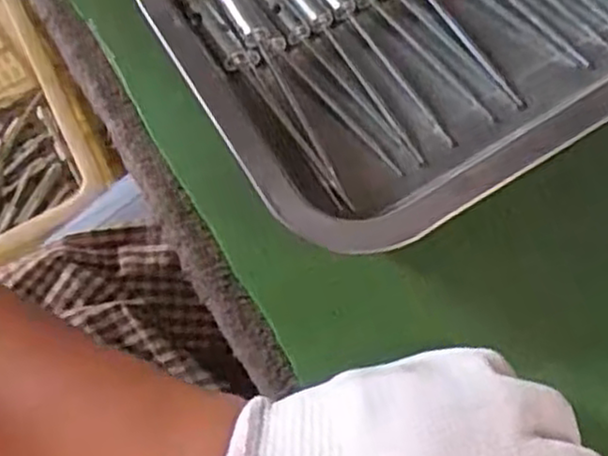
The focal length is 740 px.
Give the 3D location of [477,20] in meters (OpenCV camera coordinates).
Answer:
(0.080, -0.097, 0.336)

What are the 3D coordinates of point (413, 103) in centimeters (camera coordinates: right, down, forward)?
(4.8, -5.5, 32.1)

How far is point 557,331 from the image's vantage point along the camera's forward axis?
0.288 metres

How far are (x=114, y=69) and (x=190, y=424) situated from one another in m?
0.177

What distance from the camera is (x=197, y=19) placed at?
31.8cm

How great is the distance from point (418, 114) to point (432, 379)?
4.81 inches

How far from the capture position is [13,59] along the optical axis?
930 millimetres

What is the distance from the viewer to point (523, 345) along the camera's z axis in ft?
0.938

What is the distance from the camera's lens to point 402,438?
230 mm

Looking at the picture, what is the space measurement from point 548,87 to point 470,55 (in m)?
0.037

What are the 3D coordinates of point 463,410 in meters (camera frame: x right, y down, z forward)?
(0.050, 0.056, 0.237)

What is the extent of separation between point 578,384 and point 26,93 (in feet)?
2.870

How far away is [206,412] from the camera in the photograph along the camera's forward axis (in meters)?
0.252

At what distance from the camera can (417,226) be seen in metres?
0.267

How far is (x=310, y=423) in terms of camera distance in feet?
0.783

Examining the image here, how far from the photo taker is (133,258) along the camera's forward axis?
45.6 cm
